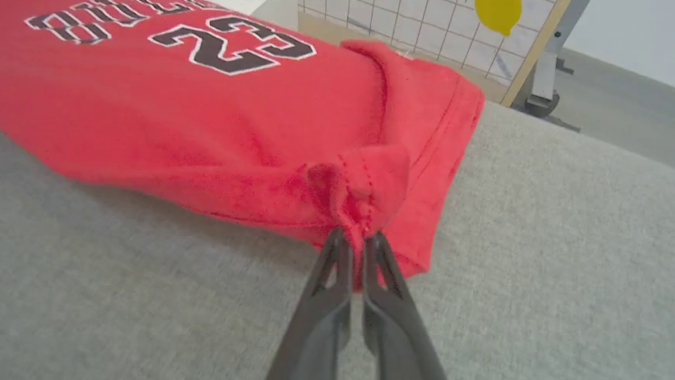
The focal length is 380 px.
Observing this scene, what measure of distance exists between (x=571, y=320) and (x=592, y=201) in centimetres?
8.0

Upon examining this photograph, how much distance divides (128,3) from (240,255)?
0.225 meters

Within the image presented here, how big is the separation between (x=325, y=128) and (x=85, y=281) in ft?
0.420

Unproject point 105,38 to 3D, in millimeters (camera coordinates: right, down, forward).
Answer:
(-142, -93, 237)

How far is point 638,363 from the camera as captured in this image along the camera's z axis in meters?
0.156

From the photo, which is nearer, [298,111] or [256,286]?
[256,286]

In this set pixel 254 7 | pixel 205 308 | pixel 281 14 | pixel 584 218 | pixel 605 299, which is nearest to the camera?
pixel 205 308

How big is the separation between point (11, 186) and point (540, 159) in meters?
0.275

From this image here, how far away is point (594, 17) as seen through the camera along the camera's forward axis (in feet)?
2.403

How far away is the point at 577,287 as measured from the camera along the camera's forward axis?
0.174m

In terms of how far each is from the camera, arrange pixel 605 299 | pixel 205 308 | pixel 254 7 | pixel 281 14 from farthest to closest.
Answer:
pixel 281 14
pixel 254 7
pixel 605 299
pixel 205 308

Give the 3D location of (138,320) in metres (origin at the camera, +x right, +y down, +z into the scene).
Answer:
(-0.075, 0.049, 0.144)

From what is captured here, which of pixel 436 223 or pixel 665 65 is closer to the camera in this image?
pixel 436 223

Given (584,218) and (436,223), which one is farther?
(584,218)

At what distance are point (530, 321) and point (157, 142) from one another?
0.182 m

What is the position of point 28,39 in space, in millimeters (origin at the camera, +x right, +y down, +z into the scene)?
(-182, -89, 225)

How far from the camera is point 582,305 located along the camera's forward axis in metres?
0.169

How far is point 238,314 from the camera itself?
0.149 metres

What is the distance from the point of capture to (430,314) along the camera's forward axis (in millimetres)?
157

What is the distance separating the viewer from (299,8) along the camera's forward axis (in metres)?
0.796

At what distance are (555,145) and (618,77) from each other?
0.749 meters

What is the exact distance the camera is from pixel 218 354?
14.0cm

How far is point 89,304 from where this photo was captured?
0.477 ft
